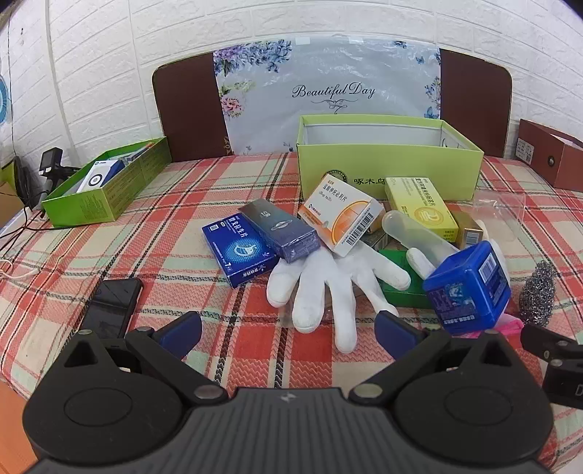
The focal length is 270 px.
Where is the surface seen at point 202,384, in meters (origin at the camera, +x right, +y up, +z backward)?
(-0.022, -0.036, -0.062)

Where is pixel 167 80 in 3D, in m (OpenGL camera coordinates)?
(-0.286, 0.394, -0.509)

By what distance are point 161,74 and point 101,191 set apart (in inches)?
13.14

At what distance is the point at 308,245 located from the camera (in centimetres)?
26.9

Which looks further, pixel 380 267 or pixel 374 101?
pixel 374 101

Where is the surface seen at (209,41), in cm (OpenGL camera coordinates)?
(-17.5, 46.0, -46.2)

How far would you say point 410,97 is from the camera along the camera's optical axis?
18.92 inches

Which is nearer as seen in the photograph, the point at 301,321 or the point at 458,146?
the point at 301,321

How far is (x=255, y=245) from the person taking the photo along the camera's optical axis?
1.000 ft

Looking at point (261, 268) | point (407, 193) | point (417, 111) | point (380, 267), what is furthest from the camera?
point (417, 111)

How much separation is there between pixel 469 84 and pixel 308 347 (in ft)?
2.101

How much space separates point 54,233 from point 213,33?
56.5cm

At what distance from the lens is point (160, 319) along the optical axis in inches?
9.94

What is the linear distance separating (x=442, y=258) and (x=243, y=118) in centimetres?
50.3

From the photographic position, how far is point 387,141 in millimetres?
468

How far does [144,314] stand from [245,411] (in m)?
0.257

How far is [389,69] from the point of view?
450 mm

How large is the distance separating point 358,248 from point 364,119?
0.301 meters

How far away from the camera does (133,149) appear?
2.022 ft

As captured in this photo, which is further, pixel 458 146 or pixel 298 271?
pixel 458 146

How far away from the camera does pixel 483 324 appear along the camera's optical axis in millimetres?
162

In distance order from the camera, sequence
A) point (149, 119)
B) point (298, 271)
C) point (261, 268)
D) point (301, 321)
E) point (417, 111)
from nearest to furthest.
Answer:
point (301, 321) → point (298, 271) → point (261, 268) → point (417, 111) → point (149, 119)

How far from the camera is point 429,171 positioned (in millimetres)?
342
